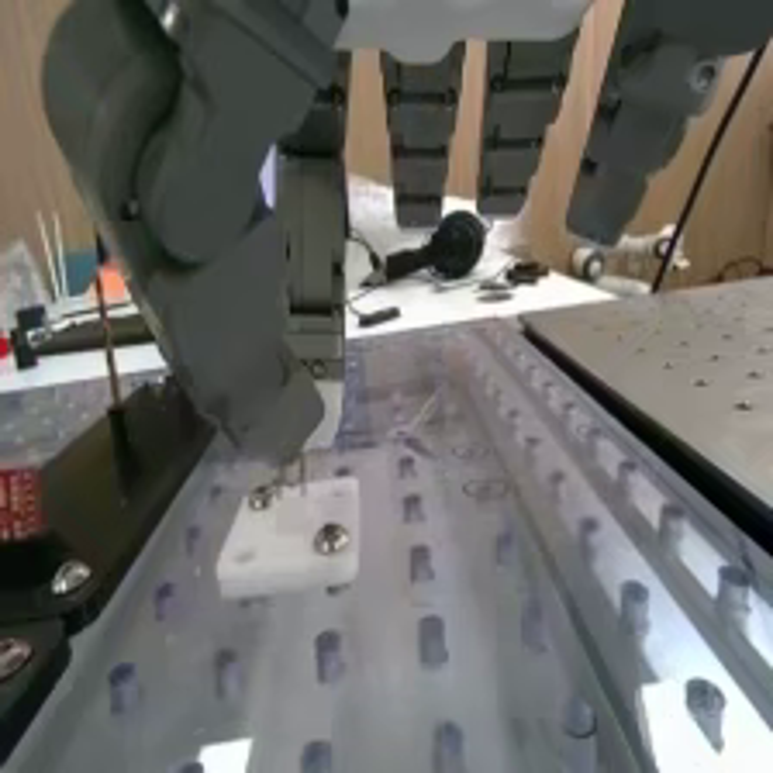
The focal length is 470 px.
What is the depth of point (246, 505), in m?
0.157
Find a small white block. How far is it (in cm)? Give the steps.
Position in the image: (260, 557)
Edges: (228, 531), (355, 521)
Apparent size = sqrt((355 - 228)^2 + (531 - 521)^2) = 127 px
True size: about 3.9 cm
Distance from the camera = focal length * true size / apparent size = 470 * 3.9 / 127 = 14.4 cm
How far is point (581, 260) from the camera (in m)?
2.373
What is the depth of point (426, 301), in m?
0.787
